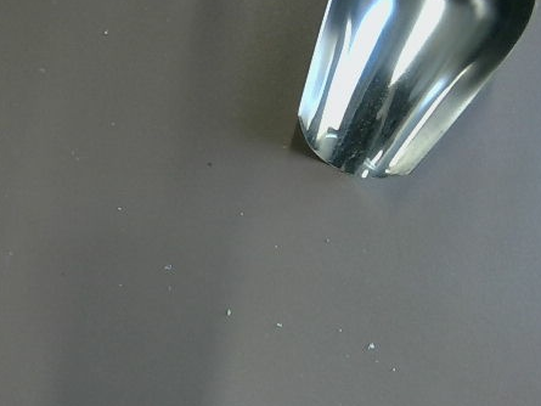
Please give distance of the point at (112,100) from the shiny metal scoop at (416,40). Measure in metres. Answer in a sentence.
The distance is about 0.167 meters.

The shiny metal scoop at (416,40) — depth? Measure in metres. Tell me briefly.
Around 0.291 meters.

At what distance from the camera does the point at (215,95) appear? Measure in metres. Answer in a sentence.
It's about 0.313 meters away.

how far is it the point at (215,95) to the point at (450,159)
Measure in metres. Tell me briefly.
0.134 meters or so.

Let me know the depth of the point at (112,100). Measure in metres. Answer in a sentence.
It's about 0.313 meters away.

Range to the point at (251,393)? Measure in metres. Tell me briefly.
Looks like 0.308 meters.

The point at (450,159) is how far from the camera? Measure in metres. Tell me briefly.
About 0.312 meters from the camera.

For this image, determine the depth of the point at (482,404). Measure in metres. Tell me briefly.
Roughly 0.308 meters from the viewpoint.

